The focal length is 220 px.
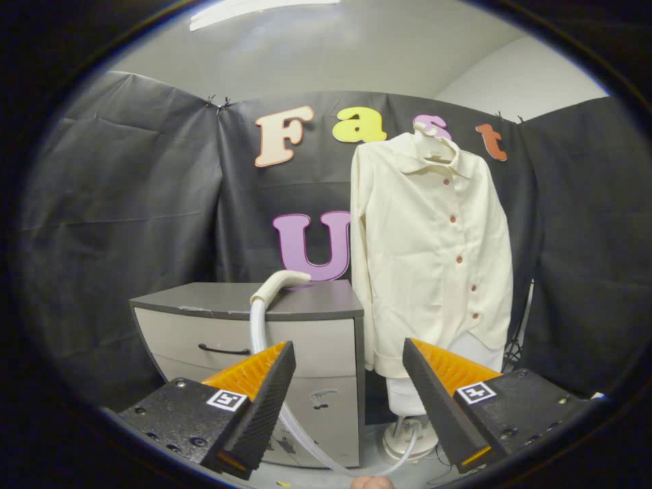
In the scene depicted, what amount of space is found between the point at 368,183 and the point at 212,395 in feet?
1.54

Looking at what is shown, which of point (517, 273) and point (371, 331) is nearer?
point (371, 331)

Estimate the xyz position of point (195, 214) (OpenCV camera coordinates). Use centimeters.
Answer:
(-48.6, -13.2, 72.2)

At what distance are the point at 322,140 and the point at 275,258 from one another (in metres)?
0.60

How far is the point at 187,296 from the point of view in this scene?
1.502 feet

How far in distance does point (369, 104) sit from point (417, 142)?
25.04 inches

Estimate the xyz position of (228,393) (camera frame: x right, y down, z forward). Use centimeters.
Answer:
(-4.5, 7.2, 6.8)

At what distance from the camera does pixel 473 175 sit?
0.46 m

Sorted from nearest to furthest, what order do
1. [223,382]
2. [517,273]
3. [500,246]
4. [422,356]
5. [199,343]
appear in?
1. [223,382]
2. [422,356]
3. [199,343]
4. [500,246]
5. [517,273]

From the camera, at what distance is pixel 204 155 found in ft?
2.53

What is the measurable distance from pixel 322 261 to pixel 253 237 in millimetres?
293

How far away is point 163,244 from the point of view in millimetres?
608

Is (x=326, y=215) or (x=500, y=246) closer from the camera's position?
(x=500, y=246)

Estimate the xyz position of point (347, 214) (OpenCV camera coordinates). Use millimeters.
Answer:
(80, -132, 836)

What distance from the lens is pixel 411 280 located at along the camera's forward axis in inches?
16.23

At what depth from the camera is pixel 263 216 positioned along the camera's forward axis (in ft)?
2.82

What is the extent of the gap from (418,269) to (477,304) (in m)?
0.20

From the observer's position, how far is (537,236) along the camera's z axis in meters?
0.78

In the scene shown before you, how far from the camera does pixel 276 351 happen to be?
0.427ft

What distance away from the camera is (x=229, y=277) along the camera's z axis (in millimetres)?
805

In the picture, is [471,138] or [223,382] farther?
[471,138]

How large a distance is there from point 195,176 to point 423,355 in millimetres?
939

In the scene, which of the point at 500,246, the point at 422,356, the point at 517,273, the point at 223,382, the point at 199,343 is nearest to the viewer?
the point at 223,382
